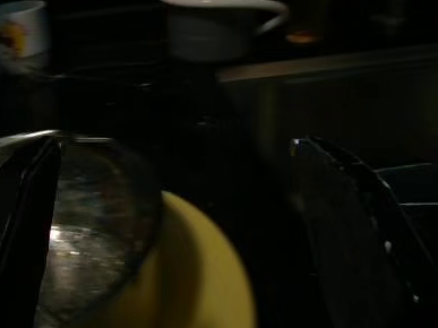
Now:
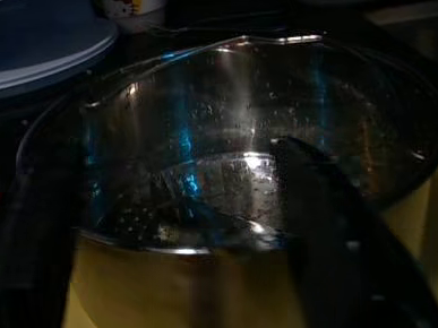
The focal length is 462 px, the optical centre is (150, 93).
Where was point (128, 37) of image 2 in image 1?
[12, 78]
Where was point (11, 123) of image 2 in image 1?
out of view
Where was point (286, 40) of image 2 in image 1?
[95, 134]
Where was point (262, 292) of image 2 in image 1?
out of view
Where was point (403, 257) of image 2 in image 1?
on the gripper
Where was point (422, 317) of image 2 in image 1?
on the gripper
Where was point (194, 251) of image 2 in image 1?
out of view
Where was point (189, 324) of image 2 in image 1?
out of view
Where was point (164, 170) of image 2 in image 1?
out of view
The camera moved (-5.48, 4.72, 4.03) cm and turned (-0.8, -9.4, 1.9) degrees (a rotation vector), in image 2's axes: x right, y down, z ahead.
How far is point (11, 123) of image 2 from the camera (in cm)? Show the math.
In image 1: out of view, so can't triangulate
Depth by eye ≈ 40.4 cm
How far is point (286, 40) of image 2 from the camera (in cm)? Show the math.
In image 1: (95, 134)
Lens distortion: small
With the camera's turn undone = (95, 134) rotated by (0.8, 9.4, -1.9) degrees = (172, 128)
Disparity in x = 172 - 286 = -114 px
Pixels from centre = 172 - 150 = 22 px
Depth = (focal length · move right - pixels from centre · move ahead) / disparity = (462 · (-5.48) - 22 · 4.03) / (-114) = (-2531.76 - 88.66) / (-114) = -2620.42 / (-114) = 23.0 cm
